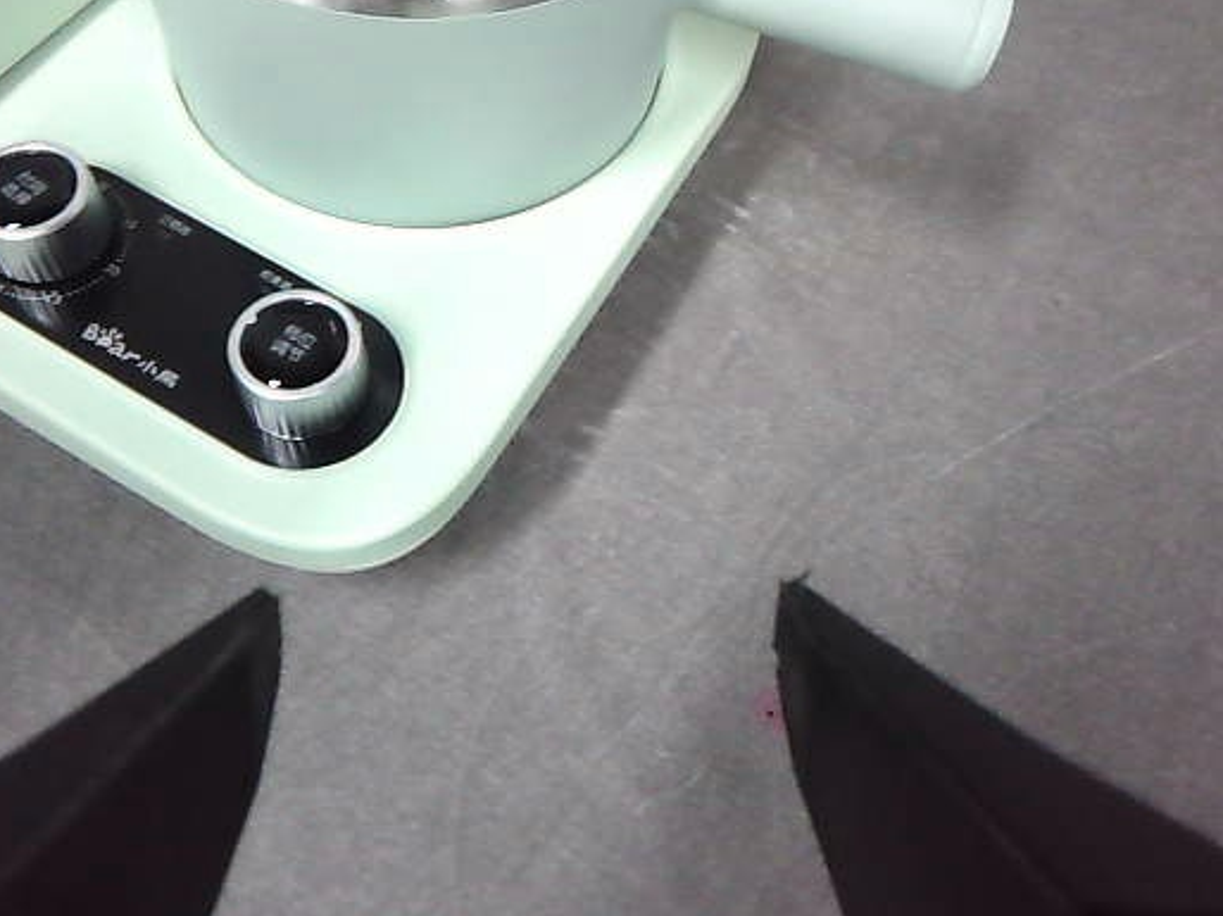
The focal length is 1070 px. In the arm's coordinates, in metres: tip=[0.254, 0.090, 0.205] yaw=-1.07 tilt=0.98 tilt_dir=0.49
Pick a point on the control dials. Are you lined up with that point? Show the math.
Control dials: at (298, 353)
Where the gripper would land, going straight down: (512, 894)
Offset right in the picture ~ -0.055 m
Offset up in the picture ~ 0.105 m
Picture right, in the arm's axes = (cos(yaw), sin(yaw)) = (cos(-1.07), sin(-1.07)) = (0.480, -0.877)
Picture up, in the arm's axes = (-sin(yaw), cos(yaw)) = (0.877, 0.480)
Move = offset right * picture right + offset up * picture up = -0.055 * (0.480, -0.877) + 0.105 * (0.877, 0.480) = (0.066, 0.099) m
Target = tip + move = (0.254, 0.090) + (0.066, 0.099) = (0.320, 0.189) m
Length of the move = sqrt(0.066**2 + 0.099**2) = 0.119 m
Lined up (within 0.02 m)? 0.119 >= 0.02, so no
